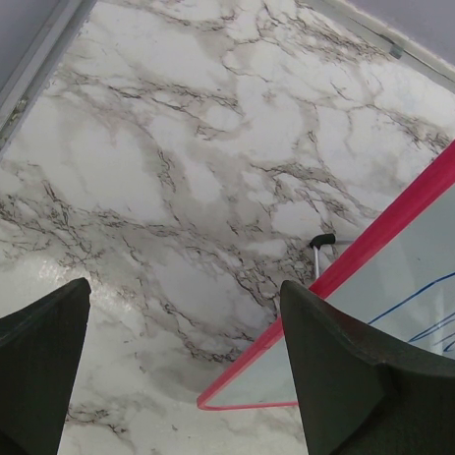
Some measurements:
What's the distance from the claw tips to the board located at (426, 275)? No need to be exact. around 9 centimetres
